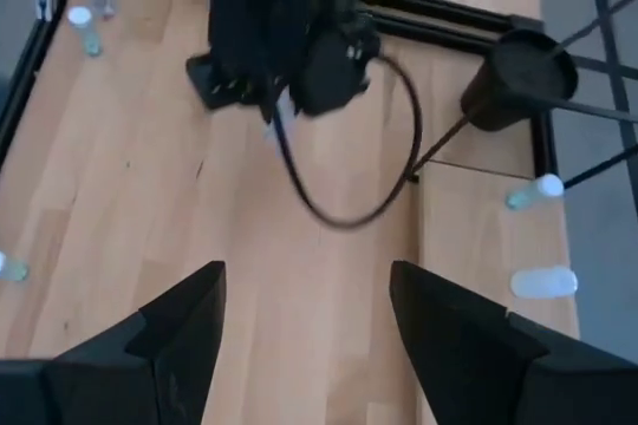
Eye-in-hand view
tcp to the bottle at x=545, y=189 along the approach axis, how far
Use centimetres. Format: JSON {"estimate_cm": 31.5}
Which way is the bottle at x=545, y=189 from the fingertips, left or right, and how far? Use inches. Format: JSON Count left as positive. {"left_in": -11.8}
